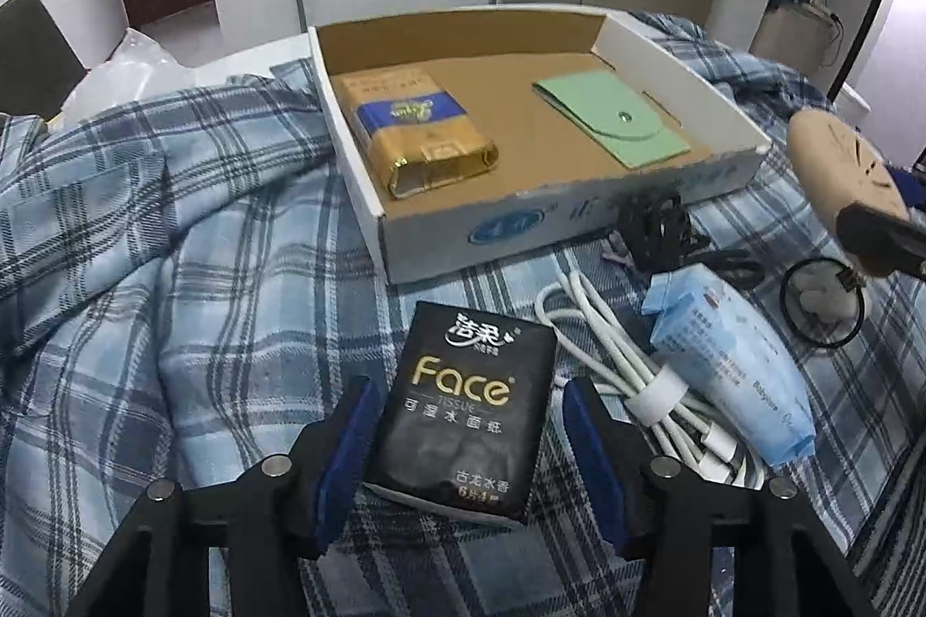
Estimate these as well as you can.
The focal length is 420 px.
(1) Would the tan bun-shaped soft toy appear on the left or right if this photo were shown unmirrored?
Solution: right
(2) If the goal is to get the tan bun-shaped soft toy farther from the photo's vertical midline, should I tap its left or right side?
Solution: left
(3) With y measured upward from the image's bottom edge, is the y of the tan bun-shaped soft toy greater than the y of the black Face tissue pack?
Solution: yes
